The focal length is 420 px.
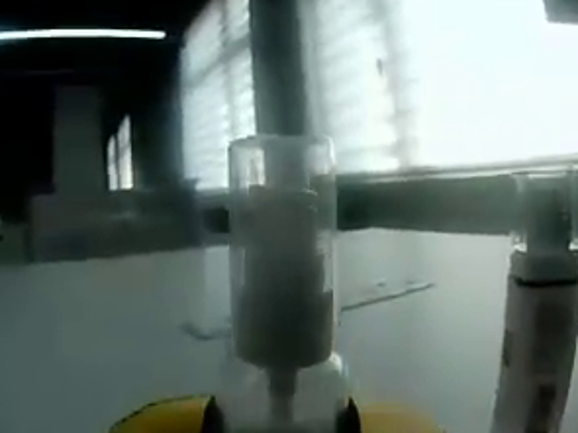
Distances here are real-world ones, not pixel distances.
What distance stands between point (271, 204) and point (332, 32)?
84.04 inches

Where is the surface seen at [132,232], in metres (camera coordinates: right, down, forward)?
(-0.387, 0.038, 0.986)

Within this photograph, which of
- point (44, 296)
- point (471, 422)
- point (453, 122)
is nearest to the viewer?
point (471, 422)

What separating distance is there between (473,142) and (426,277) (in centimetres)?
101.4

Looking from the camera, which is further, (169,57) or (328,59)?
(169,57)

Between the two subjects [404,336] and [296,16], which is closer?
[404,336]

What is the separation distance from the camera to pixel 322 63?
81.87 inches

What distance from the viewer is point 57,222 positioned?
903mm

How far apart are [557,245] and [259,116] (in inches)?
102.77

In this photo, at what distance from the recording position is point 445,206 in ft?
4.936

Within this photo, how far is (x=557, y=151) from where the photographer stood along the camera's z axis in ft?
3.571

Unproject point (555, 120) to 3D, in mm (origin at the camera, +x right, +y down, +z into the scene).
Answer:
(827, -295, 1077)

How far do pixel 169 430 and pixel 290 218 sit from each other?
0.179 ft

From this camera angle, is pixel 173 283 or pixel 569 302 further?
pixel 173 283

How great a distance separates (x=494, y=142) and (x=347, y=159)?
0.803 meters

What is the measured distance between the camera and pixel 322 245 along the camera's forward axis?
8.7 cm

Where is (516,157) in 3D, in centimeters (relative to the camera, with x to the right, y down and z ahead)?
(75.0, -19.3, 122.2)

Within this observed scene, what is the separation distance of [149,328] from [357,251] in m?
0.514

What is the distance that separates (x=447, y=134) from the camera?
1.465m

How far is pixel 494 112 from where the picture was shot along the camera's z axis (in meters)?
1.279

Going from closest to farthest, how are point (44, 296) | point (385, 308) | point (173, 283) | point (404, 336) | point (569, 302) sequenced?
1. point (569, 302)
2. point (404, 336)
3. point (385, 308)
4. point (44, 296)
5. point (173, 283)

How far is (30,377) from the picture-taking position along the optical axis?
23.8 centimetres

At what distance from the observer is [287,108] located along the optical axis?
2376 mm
